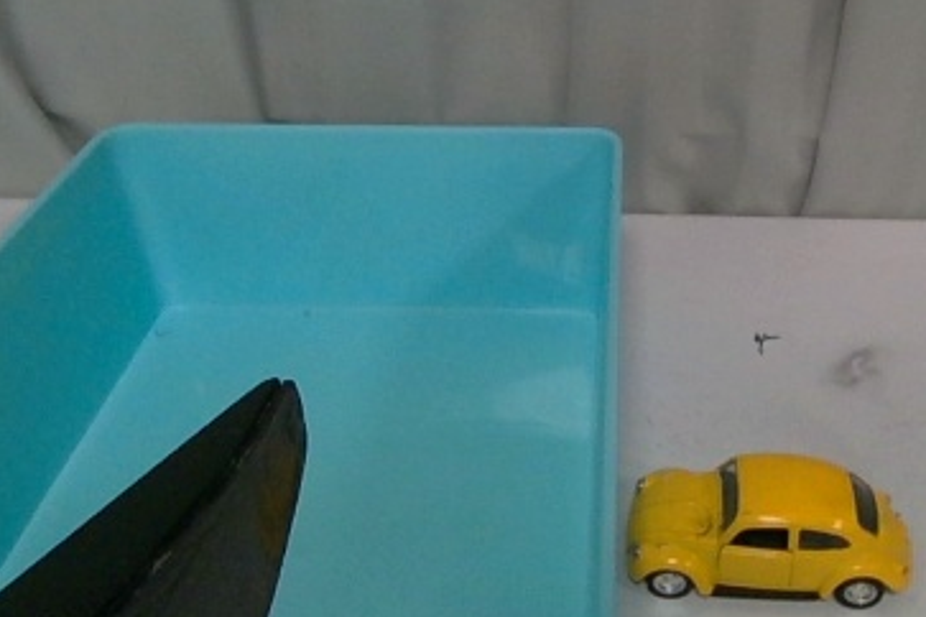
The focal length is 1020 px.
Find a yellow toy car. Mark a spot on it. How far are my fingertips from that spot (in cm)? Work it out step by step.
Where the fingertips would meet: pixel (695, 387), depth: about 10.2 cm
Yellow toy car: pixel (769, 526), depth: about 36.2 cm
Forward = object depth - fingertip depth = 36.2 - 10.2 = 26.0 cm
Right of the fingertips: about 4.9 cm
Down from the fingertips: about 10.5 cm
Distance = sqrt(forward^2 + right^2 + down^2) = sqrt(26.0^2 + 4.9^2 + 10.5^2) = 28.5 cm
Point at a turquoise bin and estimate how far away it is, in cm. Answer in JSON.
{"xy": [422, 274], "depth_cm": 51.0}
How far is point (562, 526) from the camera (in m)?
0.404
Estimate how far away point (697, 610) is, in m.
0.378
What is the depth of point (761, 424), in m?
0.462
